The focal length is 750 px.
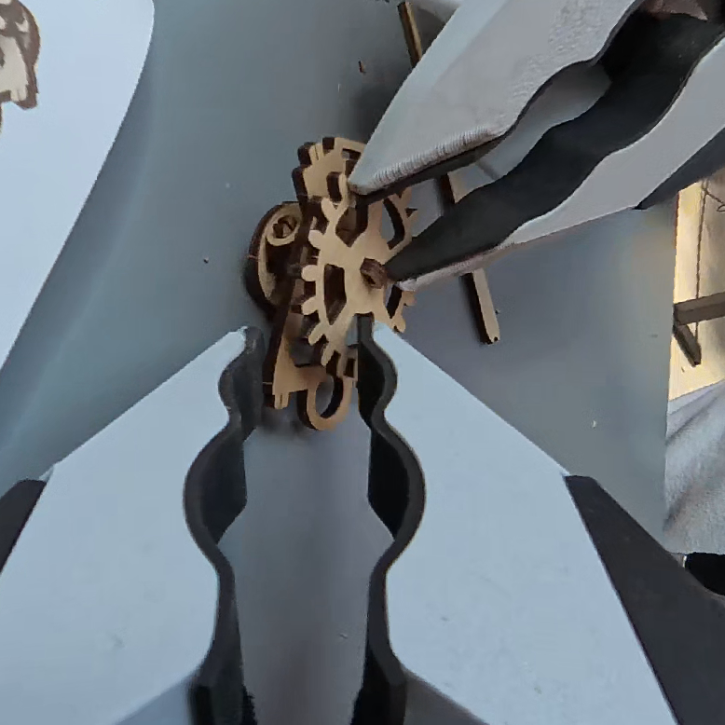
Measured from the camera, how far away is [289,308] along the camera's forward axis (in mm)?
148

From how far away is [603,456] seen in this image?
0.972 feet

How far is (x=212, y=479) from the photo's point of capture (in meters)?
0.098

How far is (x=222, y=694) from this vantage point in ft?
0.231

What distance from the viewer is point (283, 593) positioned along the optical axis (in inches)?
5.96

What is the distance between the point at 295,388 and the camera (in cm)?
15.3

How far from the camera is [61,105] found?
0.113m
